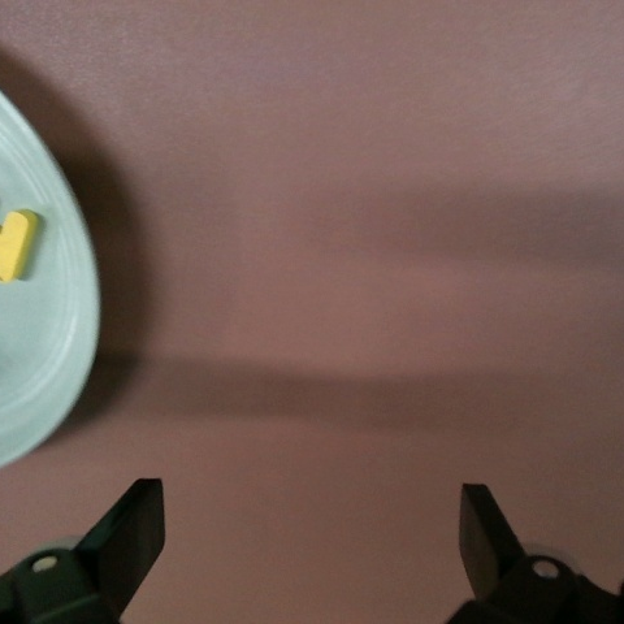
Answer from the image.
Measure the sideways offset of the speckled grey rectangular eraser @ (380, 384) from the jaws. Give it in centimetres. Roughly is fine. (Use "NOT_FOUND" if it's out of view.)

NOT_FOUND

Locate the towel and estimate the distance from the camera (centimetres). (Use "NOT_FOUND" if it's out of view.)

NOT_FOUND

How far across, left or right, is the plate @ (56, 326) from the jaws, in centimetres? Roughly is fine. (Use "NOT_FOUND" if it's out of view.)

12 cm left

